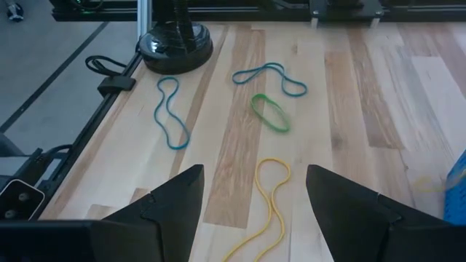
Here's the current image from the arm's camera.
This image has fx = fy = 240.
alignment offset from the gripper's centerline to the blue basket at pixel (452, 196) = 0.190 m right, 0.075 m down.
the blue basket at pixel (452, 196) depth value = 0.215 m.
